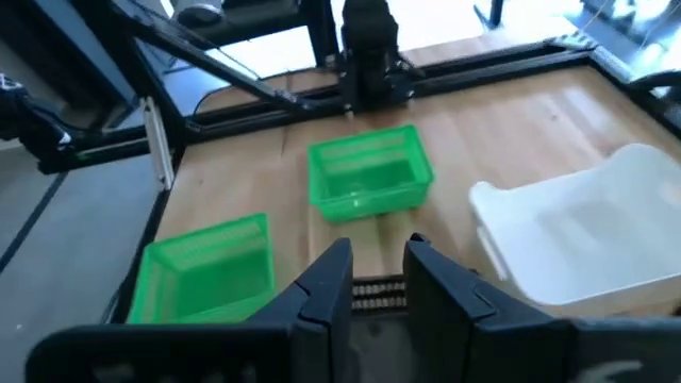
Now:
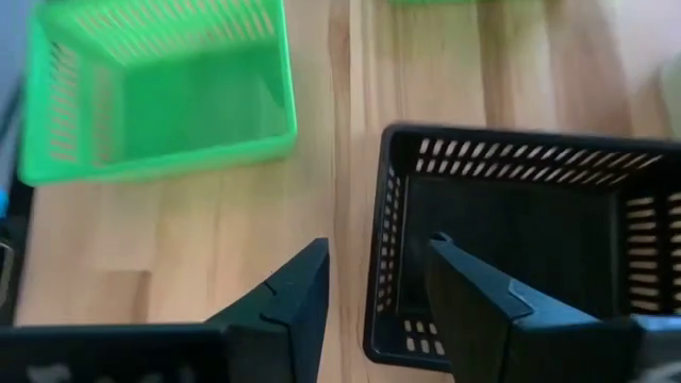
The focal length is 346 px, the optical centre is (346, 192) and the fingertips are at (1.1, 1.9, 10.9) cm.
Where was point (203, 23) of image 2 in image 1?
[229, 244]
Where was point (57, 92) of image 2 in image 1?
[149, 286]
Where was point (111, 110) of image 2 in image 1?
[171, 296]
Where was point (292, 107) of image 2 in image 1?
[271, 278]
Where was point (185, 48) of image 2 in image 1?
[217, 258]
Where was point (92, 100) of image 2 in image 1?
[163, 291]
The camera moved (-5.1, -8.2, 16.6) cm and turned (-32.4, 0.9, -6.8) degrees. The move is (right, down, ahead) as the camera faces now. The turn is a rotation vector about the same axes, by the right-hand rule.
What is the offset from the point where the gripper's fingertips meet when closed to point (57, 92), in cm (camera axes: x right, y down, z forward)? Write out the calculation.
Same point in image 1: (149, 286)
Lens distortion: small
With the camera's turn undone = (149, 286) rotated by (32.4, -0.9, 6.8) degrees = (138, 59)
Parallax in x = 138 - 57 = 81 px
Pixels from centre = 138 - 346 = -208 px
Depth = (focal length * move right - pixels from centre * move ahead) / parallax = (346 * (-5.1) - (-208) * 16.6) / 81 = (-1764.6 - (-3452.8)) / 81 = 1688.2 / 81 = 20.8 cm
Right of the camera: about -17.6 cm
Down from the camera: about -6.2 cm
From the fingertips = (right, down, depth) - fingertips = (-17.6, -6.2, 20.8) - (1.1, 1.9, 10.9) = (-18.7, -8.1, 9.9) cm
Between the fingers? no
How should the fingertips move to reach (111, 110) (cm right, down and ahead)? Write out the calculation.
Same point in image 1: (171, 296)
Lens distortion: small
With the camera's turn undone = (171, 296) rotated by (32.4, -0.9, 6.8) degrees = (163, 73)
Parallax in x = 163 - 111 = 52 px
Pixels from centre = 163 - 346 = -183 px
Depth = (focal length * move right - pixels from centre * move ahead) / parallax = (346 * (-5.1) - (-183) * 16.6) / 52 = (-1764.6 - (-3037.8)) / 52 = 1273.2 / 52 = 24.5 cm
Right of the camera: about -16.9 cm
Down from the camera: about -6.0 cm
From the fingertips = (right, down, depth) - fingertips = (-16.9, -6.0, 24.5) - (1.1, 1.9, 10.9) = (-18.0, -7.9, 13.6) cm
Between the fingers? no
